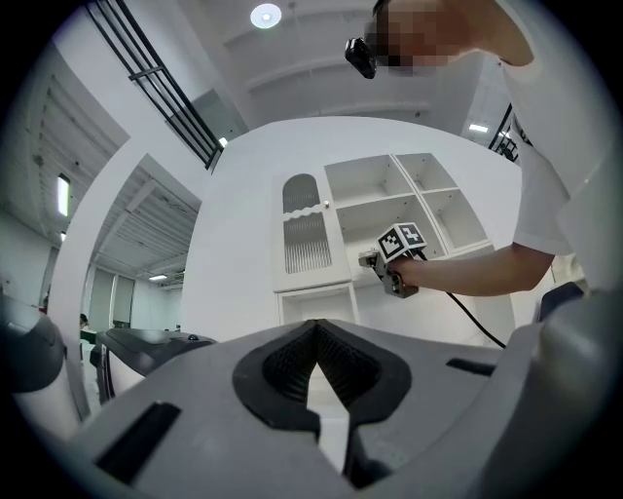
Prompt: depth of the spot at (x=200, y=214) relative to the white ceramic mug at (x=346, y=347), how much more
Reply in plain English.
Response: There isn't a white ceramic mug in this view.

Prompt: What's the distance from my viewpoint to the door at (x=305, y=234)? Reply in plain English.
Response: I'd say 60.5 centimeters.

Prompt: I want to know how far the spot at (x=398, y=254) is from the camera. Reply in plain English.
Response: I'd say 28.3 centimeters.

